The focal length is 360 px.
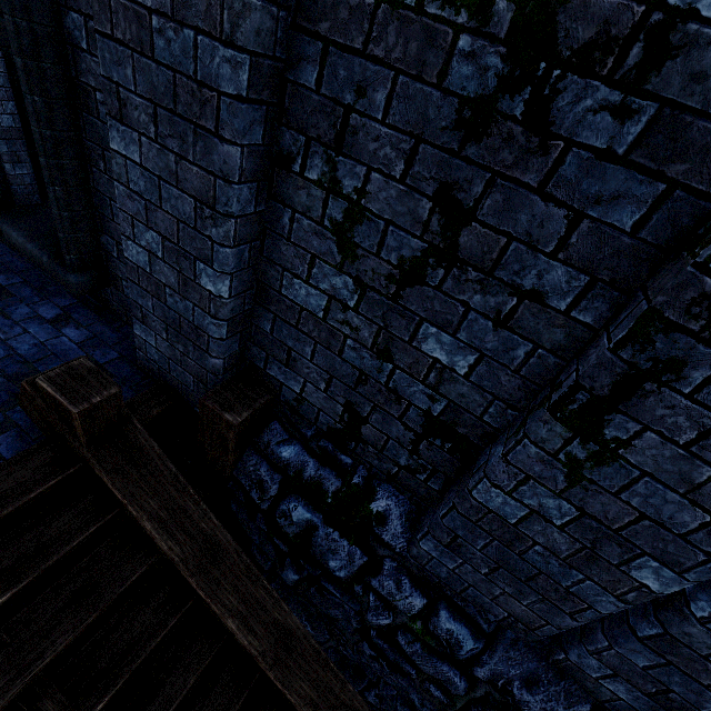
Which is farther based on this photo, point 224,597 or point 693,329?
point 224,597

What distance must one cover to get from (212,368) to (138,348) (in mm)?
991

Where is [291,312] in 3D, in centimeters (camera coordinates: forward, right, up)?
(248, -45, 30)

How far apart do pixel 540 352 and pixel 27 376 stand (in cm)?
388

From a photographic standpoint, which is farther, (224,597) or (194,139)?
(224,597)

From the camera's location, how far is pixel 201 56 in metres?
1.61

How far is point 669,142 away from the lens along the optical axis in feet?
4.00

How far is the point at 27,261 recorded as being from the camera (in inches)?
156

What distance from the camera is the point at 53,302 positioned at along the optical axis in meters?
3.65

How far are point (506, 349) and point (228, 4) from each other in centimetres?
195

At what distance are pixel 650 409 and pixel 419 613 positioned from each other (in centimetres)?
221

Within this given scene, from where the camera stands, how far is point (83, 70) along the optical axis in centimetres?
240

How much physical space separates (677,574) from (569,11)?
7.62 feet

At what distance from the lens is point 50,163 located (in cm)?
266

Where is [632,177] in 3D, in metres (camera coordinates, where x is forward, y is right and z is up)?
(1.30, 1.02, 0.65)

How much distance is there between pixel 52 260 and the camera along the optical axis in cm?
329

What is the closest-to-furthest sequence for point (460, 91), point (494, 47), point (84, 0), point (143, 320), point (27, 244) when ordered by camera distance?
point (494, 47) < point (460, 91) < point (84, 0) < point (143, 320) < point (27, 244)

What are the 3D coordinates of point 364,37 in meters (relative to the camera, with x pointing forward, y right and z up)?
(1.52, 0.04, 1.36)

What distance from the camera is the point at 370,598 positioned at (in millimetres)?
2723

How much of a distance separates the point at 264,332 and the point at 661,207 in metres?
2.32

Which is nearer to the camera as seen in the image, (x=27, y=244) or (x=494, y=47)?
(x=494, y=47)

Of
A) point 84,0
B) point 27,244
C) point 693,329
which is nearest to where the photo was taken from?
point 693,329

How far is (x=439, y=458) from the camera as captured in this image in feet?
7.92
